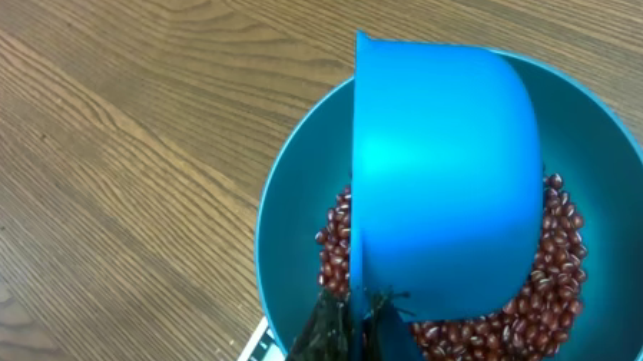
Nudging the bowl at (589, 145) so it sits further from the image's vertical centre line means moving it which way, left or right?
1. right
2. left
1
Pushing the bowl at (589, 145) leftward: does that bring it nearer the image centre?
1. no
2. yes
2
